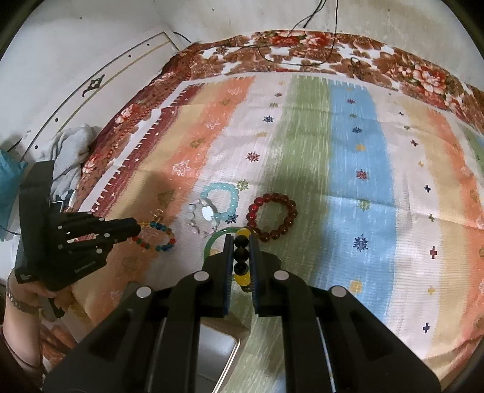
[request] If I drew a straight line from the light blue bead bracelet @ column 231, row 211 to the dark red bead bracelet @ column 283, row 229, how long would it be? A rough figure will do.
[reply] 80 millimetres
